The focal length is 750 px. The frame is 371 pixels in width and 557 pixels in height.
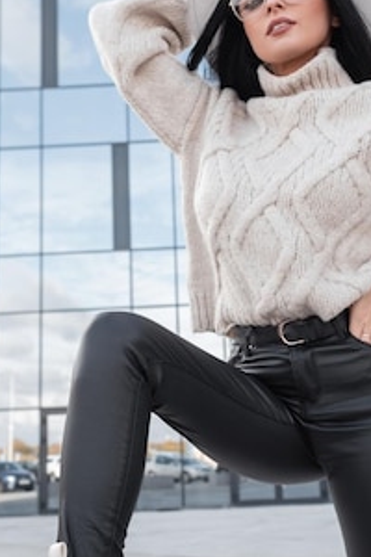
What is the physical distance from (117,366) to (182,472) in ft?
47.0

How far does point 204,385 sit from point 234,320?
10.9 inches

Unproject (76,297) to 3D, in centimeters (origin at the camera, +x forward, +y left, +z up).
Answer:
(1637, 234, -43)

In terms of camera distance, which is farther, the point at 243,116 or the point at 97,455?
the point at 243,116

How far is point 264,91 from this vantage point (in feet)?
5.93

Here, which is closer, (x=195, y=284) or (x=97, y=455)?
(x=97, y=455)

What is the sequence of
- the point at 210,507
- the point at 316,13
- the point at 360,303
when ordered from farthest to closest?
the point at 210,507 → the point at 316,13 → the point at 360,303

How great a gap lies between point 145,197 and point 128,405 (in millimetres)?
15626

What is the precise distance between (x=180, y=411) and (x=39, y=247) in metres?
15.6

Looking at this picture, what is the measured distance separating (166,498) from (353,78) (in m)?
15.7

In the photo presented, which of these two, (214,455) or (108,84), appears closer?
(214,455)

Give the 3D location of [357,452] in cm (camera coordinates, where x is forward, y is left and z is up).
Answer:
(138, -32, -32)

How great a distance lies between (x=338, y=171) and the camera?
154cm

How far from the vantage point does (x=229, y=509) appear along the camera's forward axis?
578 inches

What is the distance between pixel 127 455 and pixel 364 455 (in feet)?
1.51

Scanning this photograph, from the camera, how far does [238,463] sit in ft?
4.77

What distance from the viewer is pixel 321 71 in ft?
5.56

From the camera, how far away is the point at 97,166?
1706 centimetres

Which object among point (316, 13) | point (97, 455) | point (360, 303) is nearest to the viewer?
point (97, 455)

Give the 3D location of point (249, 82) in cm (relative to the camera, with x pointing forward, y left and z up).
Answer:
(183, -16, 47)

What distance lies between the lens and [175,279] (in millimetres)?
16135

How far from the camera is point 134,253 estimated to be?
16514 mm

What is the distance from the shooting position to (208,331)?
1.80 metres
